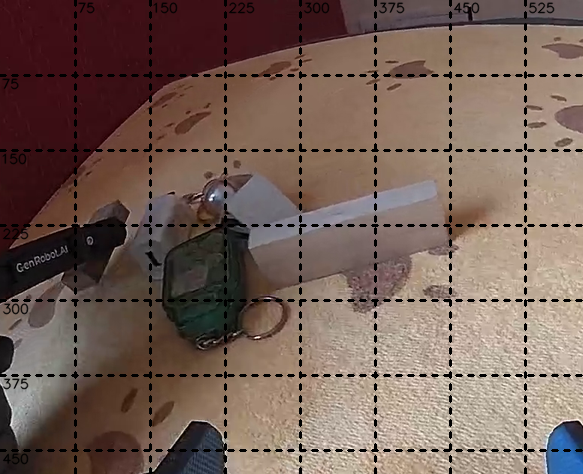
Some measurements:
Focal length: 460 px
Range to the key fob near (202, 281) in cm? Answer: Roughly 22.4 centimetres.
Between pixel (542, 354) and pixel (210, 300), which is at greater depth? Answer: Pixel (210, 300).
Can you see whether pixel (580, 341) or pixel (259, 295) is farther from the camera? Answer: Pixel (259, 295).
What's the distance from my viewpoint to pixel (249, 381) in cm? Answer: Roughly 19.3 centimetres.
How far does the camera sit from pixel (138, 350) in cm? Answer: Roughly 23.4 centimetres.
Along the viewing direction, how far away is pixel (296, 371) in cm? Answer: Roughly 18.8 centimetres.
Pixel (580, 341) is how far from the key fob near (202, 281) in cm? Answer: Roughly 17.2 centimetres.
